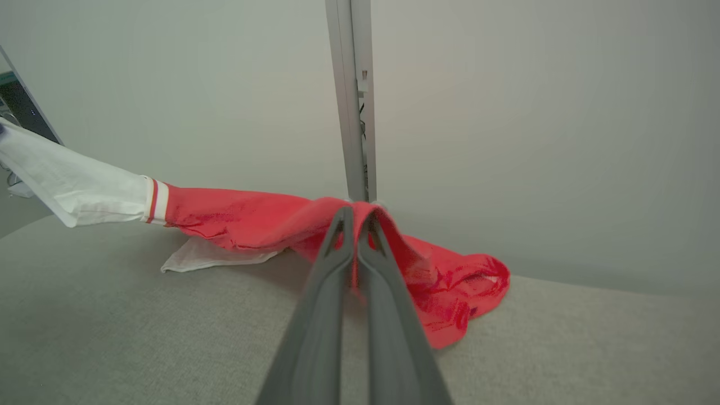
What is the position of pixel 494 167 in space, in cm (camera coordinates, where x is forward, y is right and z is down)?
(47.2, 23.5, -5.6)

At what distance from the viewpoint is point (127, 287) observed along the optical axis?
275 mm

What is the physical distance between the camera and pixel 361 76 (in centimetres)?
44.9

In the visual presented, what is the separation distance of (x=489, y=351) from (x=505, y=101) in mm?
350

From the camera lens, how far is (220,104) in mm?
555

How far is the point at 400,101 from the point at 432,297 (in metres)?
0.320

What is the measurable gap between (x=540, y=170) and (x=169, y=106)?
29.70 inches

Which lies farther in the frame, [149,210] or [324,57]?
[324,57]

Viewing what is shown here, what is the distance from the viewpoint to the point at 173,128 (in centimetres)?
63.0

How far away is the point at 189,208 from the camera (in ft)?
0.873

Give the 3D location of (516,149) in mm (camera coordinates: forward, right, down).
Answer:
(443, 258, -81)

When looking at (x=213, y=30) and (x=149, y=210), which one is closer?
(x=149, y=210)

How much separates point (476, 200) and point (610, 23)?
1.013ft

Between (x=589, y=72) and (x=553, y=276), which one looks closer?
(x=589, y=72)

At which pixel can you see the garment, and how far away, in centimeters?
(235,216), 27.1 centimeters

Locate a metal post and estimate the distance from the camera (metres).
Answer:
(351, 102), 0.479 metres

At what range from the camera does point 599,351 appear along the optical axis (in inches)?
8.45

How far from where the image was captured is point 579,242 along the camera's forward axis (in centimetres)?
50.6

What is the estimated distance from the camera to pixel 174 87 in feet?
1.840
